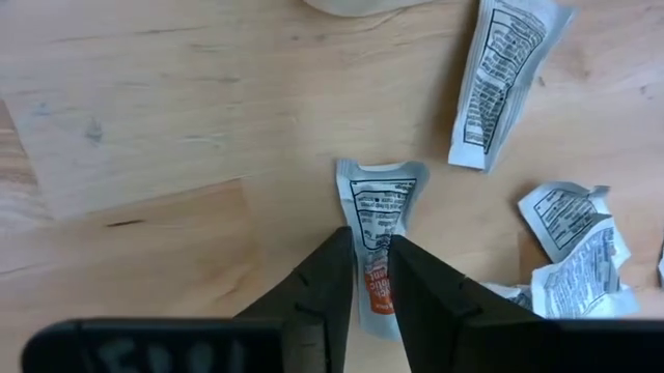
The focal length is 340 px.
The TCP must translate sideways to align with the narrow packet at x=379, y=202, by 0.4cm right.
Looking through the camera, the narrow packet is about 10.7cm away.
